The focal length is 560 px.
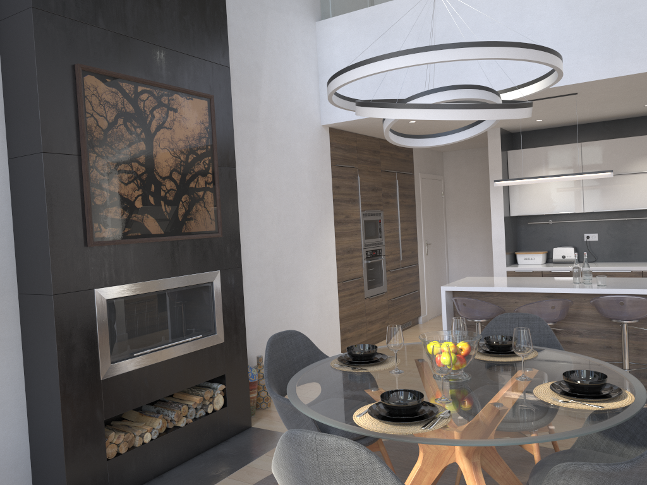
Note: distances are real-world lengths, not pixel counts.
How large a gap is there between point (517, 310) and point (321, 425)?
2.49m

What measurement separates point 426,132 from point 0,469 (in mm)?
5372

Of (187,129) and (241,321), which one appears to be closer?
(187,129)

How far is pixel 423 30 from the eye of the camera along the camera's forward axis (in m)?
5.13

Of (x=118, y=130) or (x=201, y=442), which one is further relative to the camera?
(x=201, y=442)

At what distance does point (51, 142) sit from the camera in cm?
291

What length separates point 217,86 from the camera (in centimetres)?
398

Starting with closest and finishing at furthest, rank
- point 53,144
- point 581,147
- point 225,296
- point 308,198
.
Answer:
point 53,144 < point 225,296 < point 308,198 < point 581,147

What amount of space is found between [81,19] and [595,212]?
5.84 metres

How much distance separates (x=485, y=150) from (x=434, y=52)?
6.82m

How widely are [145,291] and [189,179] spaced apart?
81cm

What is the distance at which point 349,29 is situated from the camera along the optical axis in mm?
5528

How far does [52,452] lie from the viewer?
2974mm

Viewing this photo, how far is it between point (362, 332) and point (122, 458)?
3.56 metres

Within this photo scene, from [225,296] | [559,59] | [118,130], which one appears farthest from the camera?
[225,296]

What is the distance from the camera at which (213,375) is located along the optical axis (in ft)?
12.7

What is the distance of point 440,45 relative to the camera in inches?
78.3

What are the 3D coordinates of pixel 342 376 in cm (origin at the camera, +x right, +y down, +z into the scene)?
(9, 63, 264)

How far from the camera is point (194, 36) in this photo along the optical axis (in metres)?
3.81

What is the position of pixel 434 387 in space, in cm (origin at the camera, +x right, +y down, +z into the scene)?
(47, 62, 238)

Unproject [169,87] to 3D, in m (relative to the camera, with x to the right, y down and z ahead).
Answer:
(-0.98, -0.99, 3.57)

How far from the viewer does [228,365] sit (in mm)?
4001
